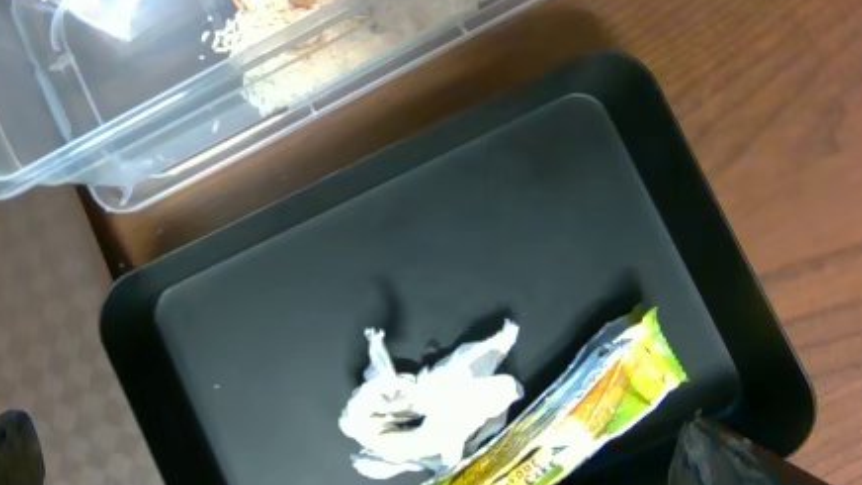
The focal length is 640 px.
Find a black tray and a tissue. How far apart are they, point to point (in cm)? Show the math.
Black tray: at (238, 359), depth ≈ 32.5 cm
Tissue: at (426, 402), depth ≈ 29.6 cm
Difference in the image plane ≈ 9.3 cm
Depth difference = 32.5 - 29.6 = 2.9 cm
Total distance = sqrt(difference in the image plane^2 + depth difference^2) = sqrt(9.3^2 + 2.9^2) = 9.7 cm
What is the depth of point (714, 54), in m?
0.30
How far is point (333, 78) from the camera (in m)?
0.32
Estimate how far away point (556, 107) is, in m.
0.31
